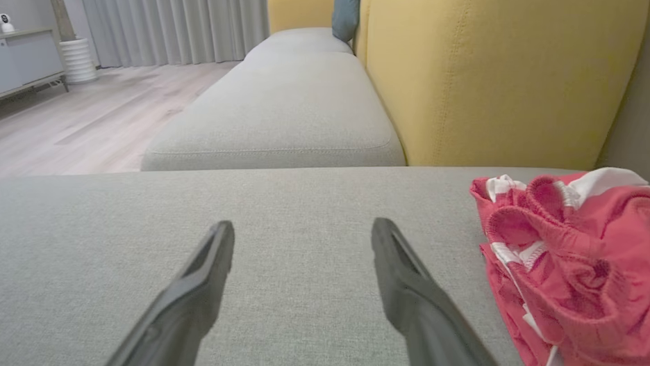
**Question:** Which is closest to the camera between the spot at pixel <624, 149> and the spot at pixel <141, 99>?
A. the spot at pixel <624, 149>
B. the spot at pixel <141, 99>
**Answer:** A. the spot at pixel <624, 149>

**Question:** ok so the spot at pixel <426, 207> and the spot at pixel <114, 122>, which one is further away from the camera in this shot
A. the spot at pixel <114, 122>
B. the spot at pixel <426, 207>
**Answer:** A. the spot at pixel <114, 122>

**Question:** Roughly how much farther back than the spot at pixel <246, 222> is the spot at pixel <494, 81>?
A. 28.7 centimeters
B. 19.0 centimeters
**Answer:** B. 19.0 centimeters

